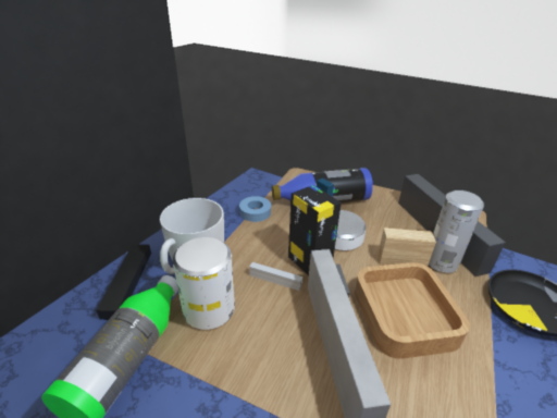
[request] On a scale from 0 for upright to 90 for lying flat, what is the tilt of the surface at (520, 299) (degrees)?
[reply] 90
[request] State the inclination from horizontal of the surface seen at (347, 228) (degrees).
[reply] 0
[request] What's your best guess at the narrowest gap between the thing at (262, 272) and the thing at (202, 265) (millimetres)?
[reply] 53
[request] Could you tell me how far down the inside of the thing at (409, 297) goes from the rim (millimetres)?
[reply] 26
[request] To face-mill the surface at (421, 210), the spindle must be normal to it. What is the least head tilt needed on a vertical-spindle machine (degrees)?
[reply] 90
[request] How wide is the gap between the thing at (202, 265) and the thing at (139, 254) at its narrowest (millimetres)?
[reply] 85
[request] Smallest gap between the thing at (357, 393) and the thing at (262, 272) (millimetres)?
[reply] 10
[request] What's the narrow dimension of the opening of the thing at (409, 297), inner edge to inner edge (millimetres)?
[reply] 103
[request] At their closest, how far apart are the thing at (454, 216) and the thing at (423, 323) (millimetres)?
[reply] 38
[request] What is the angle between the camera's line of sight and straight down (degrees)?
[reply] 56
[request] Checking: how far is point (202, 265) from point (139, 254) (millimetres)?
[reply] 201
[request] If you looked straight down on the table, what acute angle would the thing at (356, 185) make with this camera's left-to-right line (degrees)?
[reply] 12
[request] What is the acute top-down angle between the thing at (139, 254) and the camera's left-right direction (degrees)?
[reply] 89
